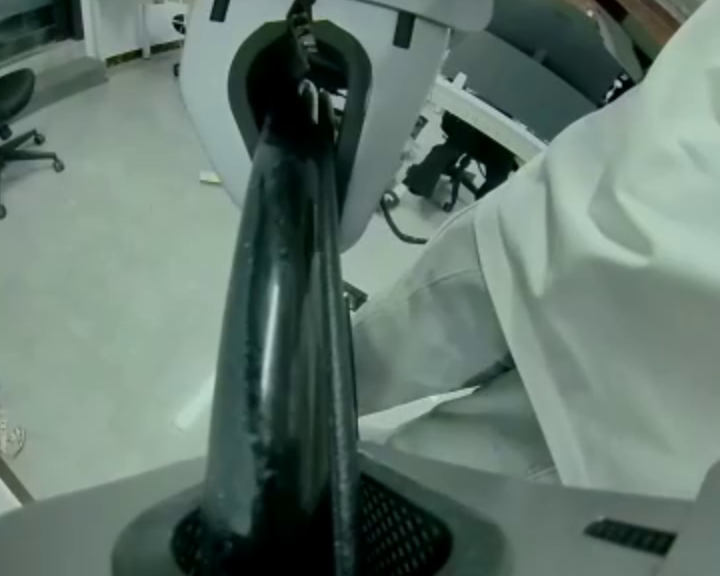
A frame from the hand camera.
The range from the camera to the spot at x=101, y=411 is 69.8 cm.
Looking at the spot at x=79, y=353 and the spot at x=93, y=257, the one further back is the spot at x=93, y=257.
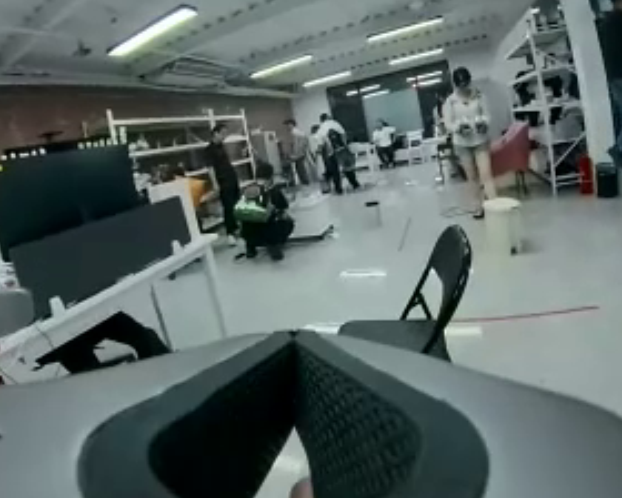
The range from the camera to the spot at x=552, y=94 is 314.4 cm.
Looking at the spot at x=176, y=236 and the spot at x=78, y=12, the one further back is the spot at x=78, y=12.
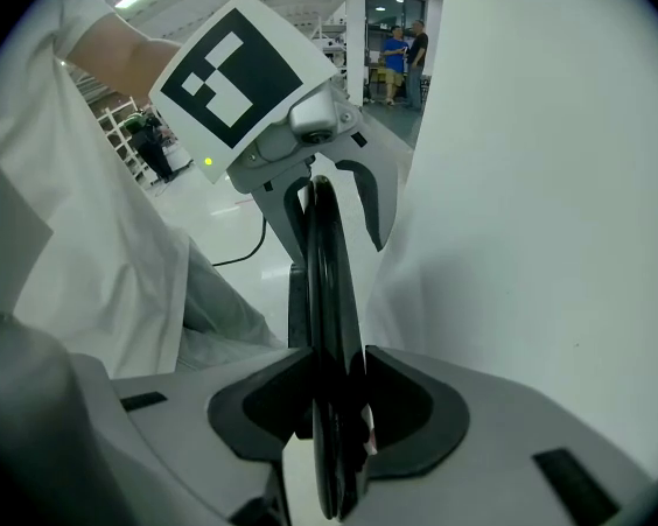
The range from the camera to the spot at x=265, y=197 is 12.9 cm.
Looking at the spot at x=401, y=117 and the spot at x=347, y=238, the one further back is the spot at x=401, y=117.
